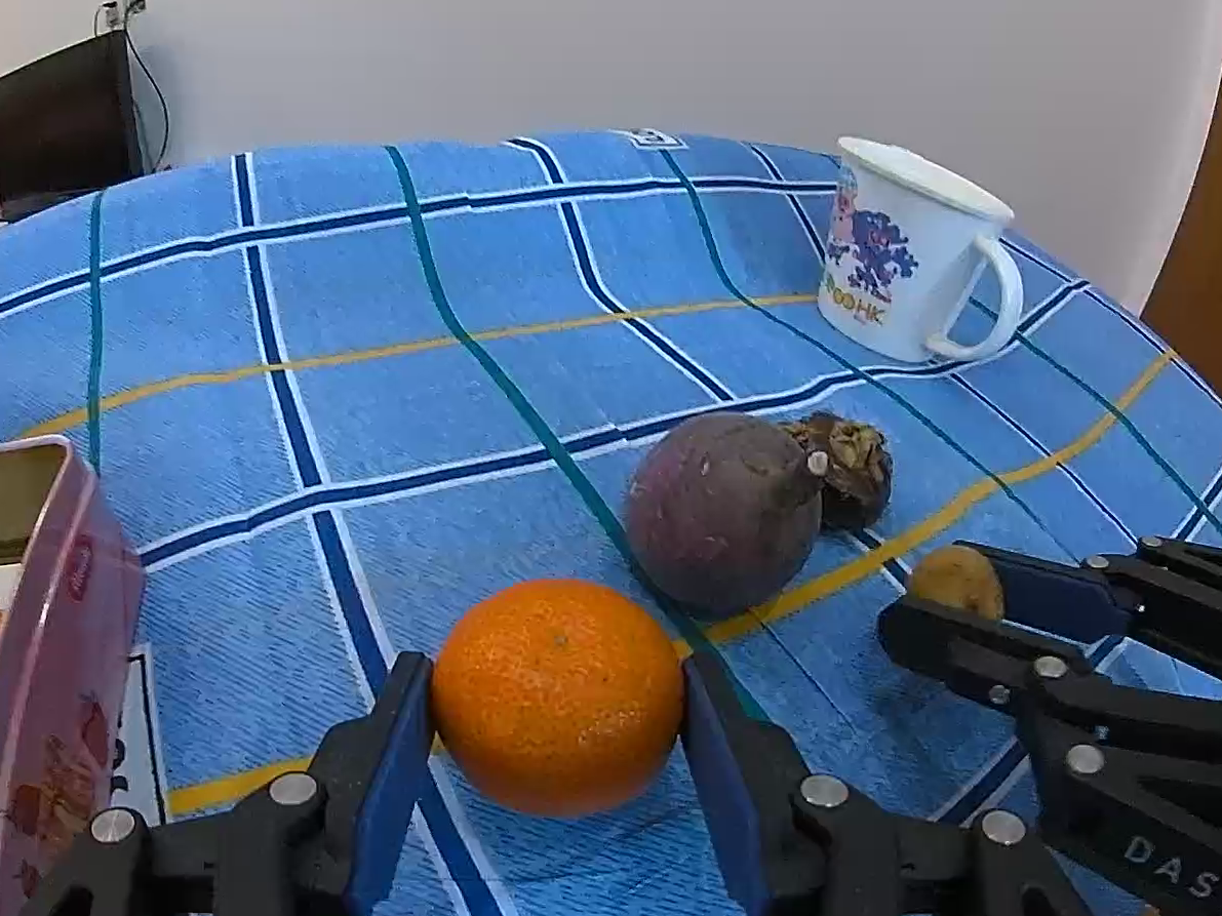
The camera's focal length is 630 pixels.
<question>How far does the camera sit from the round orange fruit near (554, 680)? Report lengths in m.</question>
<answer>0.100 m</answer>
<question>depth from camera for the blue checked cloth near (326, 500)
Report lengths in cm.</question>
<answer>17.7 cm</answer>
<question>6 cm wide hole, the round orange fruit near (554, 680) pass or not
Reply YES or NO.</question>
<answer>YES</answer>
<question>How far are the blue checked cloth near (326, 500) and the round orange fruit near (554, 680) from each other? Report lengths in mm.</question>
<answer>106 mm</answer>
